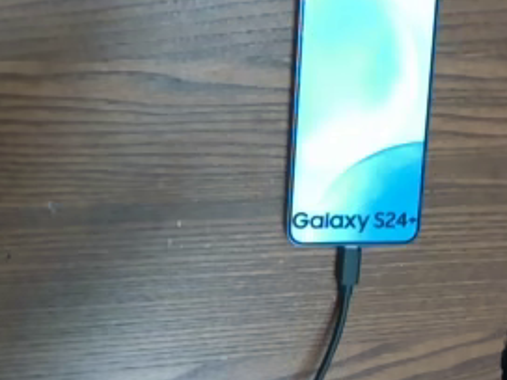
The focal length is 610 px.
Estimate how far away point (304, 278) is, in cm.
33.3
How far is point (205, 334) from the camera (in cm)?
32.7
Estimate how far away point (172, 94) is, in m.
0.307
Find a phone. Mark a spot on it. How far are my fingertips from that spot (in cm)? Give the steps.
Where the fingertips would meet: at (223, 336), depth ≈ 9.5 cm
Phone: at (362, 92), depth ≈ 31.8 cm
Ahead = object depth - fingertip depth = 31.8 - 9.5 = 22.3 cm
Right of the fingertips ≈ 7.1 cm
Down from the fingertips ≈ -5.0 cm
Straight-line distance = √(ahead² + right² + down²) = √(22.3² + 7.1² + (-5.0)²) = 23.9 cm
